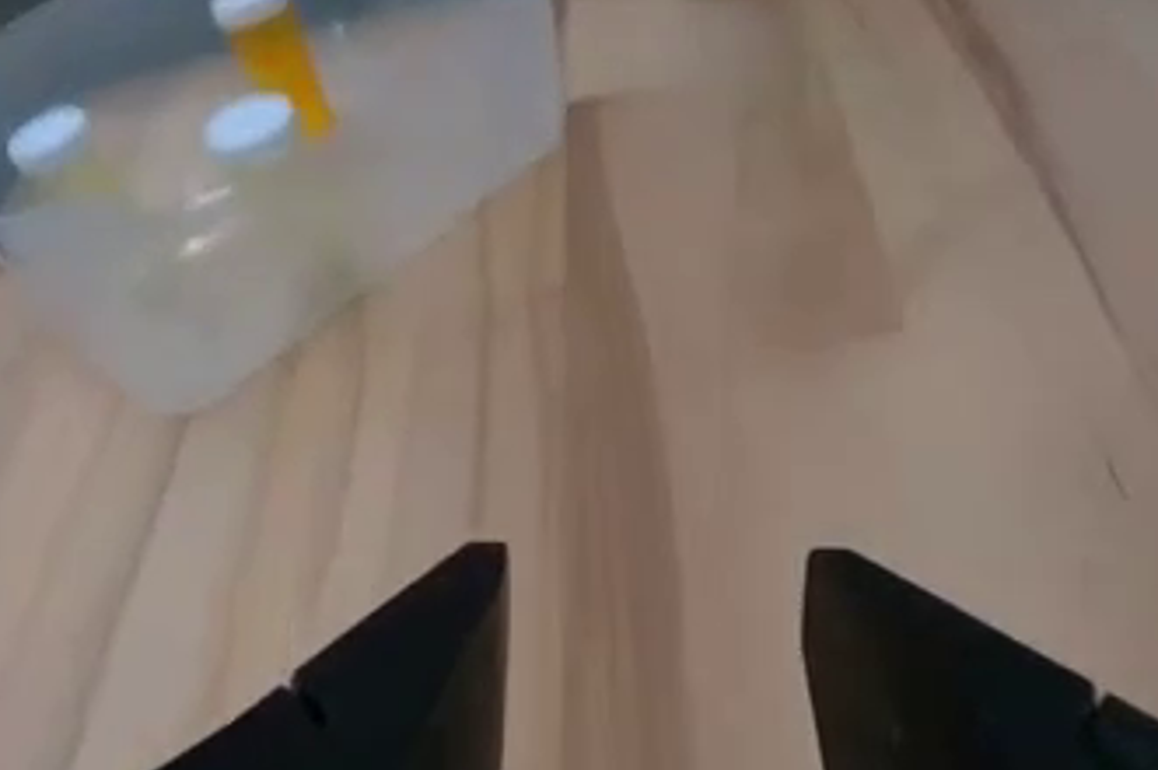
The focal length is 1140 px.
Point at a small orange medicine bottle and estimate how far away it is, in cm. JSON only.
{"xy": [253, 12], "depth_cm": 37.7}
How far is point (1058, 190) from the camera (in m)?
0.315
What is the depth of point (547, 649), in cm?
25.1
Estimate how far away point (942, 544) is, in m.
0.245
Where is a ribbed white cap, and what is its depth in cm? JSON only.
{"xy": [50, 138], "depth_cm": 34.2}
